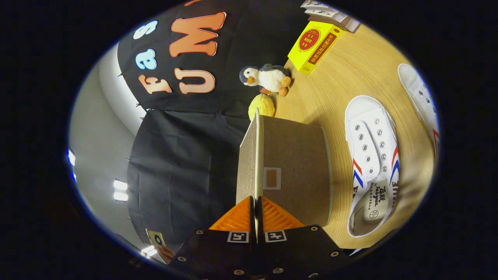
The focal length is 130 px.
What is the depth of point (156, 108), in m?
1.063
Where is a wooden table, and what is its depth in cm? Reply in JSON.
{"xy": [342, 81], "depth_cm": 20.3}
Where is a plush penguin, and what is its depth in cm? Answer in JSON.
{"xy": [266, 77], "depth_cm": 44.0}
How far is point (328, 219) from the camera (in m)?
0.190
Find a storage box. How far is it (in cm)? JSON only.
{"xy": [297, 171], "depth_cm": 20.3}
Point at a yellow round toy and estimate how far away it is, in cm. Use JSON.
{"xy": [262, 105], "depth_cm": 54.8}
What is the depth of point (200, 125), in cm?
114.2
